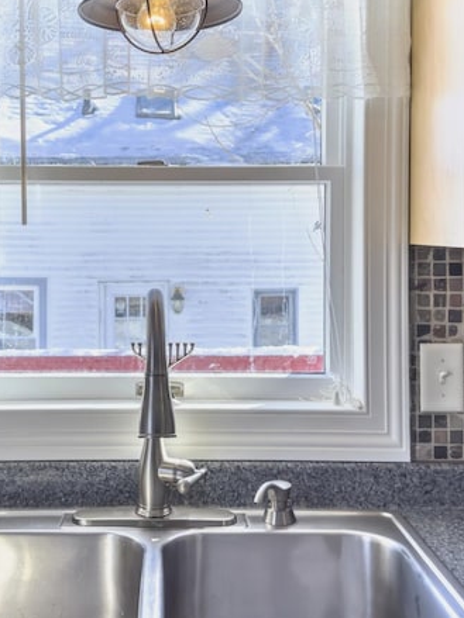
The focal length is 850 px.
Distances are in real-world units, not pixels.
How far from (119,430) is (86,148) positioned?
587 millimetres

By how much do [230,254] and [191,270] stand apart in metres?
0.09

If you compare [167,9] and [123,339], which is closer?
[167,9]

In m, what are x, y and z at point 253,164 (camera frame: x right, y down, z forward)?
(0.04, -0.30, 1.77)

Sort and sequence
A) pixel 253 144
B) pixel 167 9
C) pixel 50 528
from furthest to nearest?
pixel 253 144, pixel 50 528, pixel 167 9

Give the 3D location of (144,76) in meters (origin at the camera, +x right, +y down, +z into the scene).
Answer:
(-0.17, -0.45, 1.61)

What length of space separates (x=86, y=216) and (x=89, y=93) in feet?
0.87

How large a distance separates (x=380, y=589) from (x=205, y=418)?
17.6 inches

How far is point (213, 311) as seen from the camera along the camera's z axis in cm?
179

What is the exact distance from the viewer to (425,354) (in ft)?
5.62

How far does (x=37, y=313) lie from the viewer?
1761 mm

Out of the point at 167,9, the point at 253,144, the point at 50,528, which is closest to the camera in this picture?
the point at 167,9

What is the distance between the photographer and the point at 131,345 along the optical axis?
1.76 meters

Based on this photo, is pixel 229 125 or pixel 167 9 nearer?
pixel 167 9

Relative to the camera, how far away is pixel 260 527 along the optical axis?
60.5 inches

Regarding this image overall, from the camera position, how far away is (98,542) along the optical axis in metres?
1.49

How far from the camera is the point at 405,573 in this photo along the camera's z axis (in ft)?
4.74

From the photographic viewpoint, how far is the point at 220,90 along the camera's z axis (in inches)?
64.2

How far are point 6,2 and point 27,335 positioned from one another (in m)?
0.69

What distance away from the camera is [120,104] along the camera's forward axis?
5.72 feet

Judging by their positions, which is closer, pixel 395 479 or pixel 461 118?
pixel 461 118

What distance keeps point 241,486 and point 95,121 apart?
31.5 inches

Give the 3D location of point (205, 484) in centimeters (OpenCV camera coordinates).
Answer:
(-5, 34, 165)
